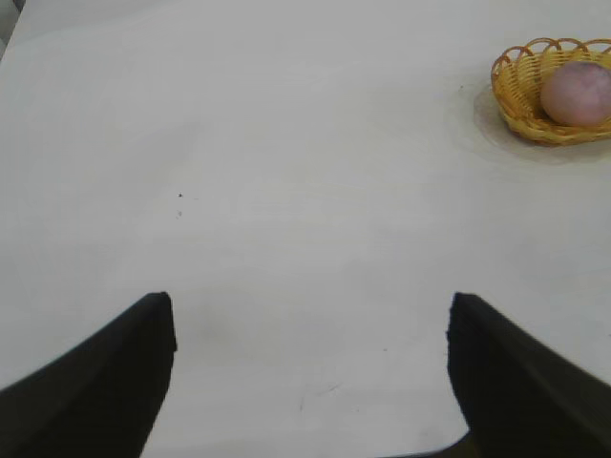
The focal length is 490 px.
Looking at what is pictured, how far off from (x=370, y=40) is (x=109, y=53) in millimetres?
298

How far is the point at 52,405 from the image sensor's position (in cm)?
7.1

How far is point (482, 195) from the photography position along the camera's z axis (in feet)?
1.427

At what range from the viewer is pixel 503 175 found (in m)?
0.447

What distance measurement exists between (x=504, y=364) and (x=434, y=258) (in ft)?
1.014

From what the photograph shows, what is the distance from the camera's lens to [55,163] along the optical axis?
0.471 meters

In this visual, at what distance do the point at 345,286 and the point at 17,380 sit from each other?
0.247 metres

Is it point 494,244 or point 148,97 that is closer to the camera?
point 494,244

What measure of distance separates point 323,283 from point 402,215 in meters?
0.095

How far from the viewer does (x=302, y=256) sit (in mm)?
405

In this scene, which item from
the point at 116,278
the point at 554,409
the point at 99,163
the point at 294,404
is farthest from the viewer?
the point at 99,163

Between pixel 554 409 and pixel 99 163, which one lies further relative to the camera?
pixel 99 163

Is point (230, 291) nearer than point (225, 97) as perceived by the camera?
Yes

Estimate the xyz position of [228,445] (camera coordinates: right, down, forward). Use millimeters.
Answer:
(-55, 152, 329)

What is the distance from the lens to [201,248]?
41.3 cm

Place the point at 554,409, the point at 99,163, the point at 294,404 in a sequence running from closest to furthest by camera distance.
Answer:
the point at 554,409, the point at 294,404, the point at 99,163

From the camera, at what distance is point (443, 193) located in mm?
437

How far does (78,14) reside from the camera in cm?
60.6

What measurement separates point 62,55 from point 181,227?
29.1cm

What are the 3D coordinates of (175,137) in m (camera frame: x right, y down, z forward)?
(-0.134, -0.077, 0.487)

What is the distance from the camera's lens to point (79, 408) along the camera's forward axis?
0.072 meters

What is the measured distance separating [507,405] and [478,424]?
0.015 m

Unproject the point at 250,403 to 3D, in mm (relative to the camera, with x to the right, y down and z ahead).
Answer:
(-42, 129, 343)
